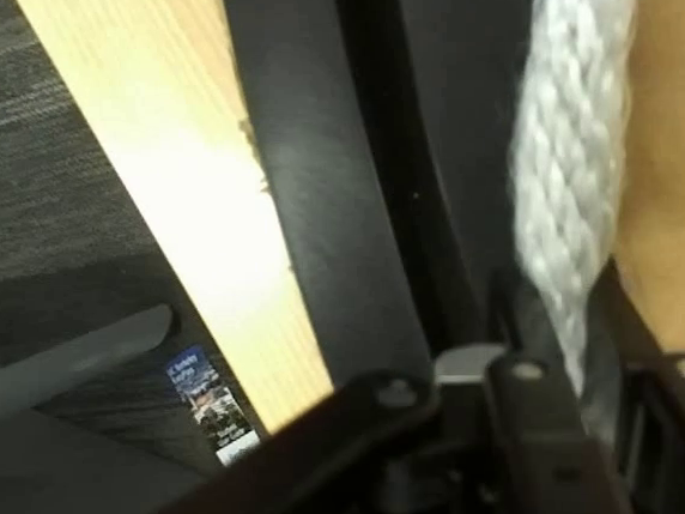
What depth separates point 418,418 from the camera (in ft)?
0.371

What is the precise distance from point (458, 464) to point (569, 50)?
0.072 m

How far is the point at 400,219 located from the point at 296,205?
0.025 metres

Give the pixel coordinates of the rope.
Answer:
(581,73)

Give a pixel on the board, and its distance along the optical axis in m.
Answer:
[296,84], 0.193 m

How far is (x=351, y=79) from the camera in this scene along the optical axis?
0.610 ft

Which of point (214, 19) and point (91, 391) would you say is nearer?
point (214, 19)

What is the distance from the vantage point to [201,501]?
98 mm

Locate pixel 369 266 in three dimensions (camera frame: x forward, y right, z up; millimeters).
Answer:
(191, 6, -2)

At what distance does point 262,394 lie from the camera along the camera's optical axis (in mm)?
291

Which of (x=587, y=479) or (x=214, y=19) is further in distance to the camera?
(x=214, y=19)

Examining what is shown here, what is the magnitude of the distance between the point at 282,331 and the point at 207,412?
106.9 cm

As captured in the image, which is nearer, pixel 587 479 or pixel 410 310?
pixel 587 479

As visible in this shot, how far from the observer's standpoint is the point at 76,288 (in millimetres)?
1374

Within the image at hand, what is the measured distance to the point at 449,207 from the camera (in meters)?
0.181

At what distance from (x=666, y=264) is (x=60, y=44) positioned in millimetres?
219

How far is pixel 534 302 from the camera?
14.9 cm

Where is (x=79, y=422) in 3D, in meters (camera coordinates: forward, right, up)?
(1.418, -0.414, -0.263)

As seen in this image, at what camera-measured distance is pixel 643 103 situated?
23.7 cm
